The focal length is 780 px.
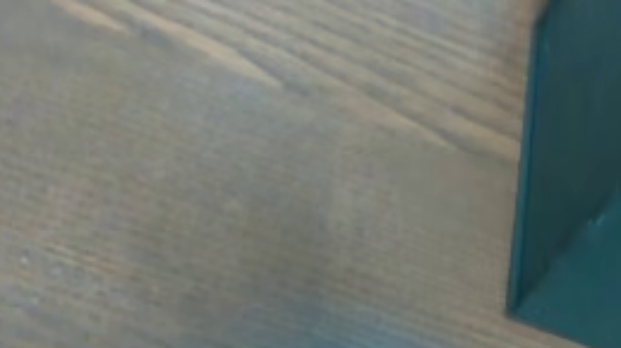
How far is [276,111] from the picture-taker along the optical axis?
0.988 feet

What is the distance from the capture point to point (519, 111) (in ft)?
1.110

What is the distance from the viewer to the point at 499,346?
25.5cm

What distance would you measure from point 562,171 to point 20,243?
176mm

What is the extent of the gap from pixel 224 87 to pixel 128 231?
0.249 feet

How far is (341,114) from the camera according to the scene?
1.013ft

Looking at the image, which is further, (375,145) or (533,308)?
(375,145)

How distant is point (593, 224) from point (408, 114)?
0.114 metres

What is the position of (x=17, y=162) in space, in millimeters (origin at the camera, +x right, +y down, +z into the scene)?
(-91, -4, 258)

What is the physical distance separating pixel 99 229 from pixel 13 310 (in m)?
0.036

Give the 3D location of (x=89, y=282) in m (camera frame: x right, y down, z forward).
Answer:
(-0.064, 0.032, 0.237)

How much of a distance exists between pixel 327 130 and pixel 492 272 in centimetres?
8.3

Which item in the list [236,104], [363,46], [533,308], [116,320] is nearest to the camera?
[116,320]

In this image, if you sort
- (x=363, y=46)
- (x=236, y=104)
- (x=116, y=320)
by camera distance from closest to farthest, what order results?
(x=116, y=320) → (x=236, y=104) → (x=363, y=46)

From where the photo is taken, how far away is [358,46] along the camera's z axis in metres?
0.338

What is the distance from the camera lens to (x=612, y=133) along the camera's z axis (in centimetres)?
23.2

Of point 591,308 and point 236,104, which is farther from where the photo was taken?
point 236,104

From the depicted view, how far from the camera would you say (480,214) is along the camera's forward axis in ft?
0.959

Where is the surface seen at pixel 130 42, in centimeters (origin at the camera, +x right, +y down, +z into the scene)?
(-6.6, -5.0, 30.5)

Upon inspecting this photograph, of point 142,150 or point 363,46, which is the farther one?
point 363,46

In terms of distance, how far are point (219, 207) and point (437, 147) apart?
95 millimetres

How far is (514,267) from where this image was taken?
0.275 m

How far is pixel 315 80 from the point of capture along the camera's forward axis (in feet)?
1.042
